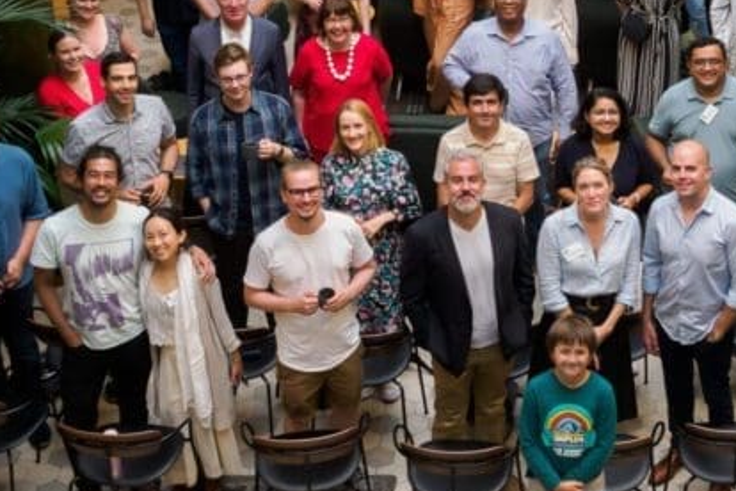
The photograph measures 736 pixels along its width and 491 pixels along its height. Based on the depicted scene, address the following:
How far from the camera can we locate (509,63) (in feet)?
27.2

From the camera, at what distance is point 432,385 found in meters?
8.37

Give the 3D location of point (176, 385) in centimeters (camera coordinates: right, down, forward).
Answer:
(-80, 58, 724)

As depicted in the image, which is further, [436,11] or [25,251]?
[436,11]

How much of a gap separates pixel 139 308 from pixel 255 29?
1.98 meters

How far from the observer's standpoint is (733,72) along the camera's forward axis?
9.21 metres

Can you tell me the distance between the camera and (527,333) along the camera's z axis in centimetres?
713

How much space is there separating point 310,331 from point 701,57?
217cm

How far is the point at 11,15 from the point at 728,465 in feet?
12.6

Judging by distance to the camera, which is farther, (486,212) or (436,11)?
(436,11)

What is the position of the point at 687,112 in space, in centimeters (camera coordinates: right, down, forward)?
(149, -62, 770)

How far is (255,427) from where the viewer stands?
812cm

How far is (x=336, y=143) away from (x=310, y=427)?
1258 mm

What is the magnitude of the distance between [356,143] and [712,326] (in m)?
1.73

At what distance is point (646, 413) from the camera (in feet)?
26.4

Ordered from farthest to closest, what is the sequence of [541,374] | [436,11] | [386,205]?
[436,11] → [386,205] → [541,374]

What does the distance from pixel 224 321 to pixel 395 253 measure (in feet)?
2.77

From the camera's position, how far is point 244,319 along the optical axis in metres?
8.68

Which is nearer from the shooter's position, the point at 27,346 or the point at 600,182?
the point at 600,182

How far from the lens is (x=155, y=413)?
734 cm

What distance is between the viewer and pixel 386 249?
7.52m

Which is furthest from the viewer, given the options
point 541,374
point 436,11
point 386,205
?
point 436,11

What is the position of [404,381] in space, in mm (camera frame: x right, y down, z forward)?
(186, 674, 8409)
